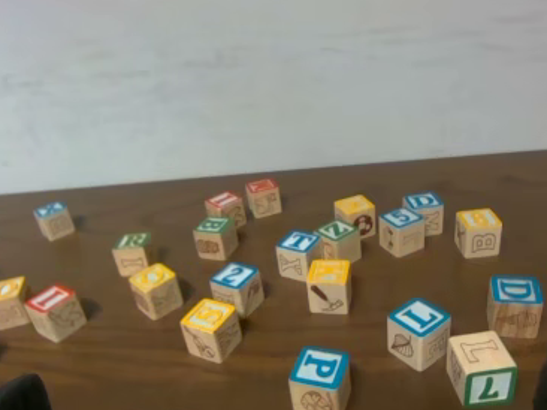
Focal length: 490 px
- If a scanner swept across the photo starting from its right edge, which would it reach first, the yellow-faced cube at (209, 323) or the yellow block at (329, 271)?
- the yellow block
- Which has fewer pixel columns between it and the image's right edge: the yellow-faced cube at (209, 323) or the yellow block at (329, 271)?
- the yellow block
